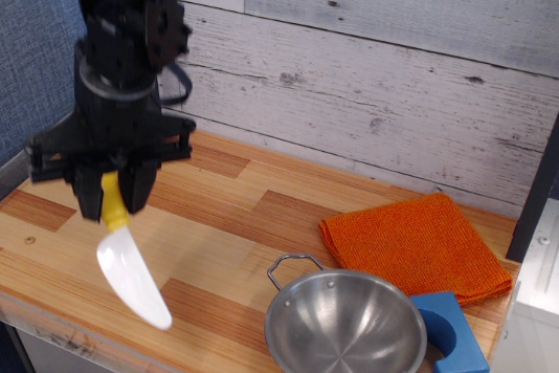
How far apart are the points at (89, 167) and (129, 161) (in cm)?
2.8
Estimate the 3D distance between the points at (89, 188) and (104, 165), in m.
0.017
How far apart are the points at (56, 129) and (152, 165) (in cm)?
6.0
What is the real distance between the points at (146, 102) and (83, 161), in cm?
5.6
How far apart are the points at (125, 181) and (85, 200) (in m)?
0.040
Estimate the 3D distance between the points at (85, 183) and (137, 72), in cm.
8.2
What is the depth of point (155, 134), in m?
0.386
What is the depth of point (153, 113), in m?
0.397
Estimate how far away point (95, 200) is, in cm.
39.8
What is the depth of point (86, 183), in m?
0.382
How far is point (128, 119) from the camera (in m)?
0.361
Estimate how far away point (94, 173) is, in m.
0.379
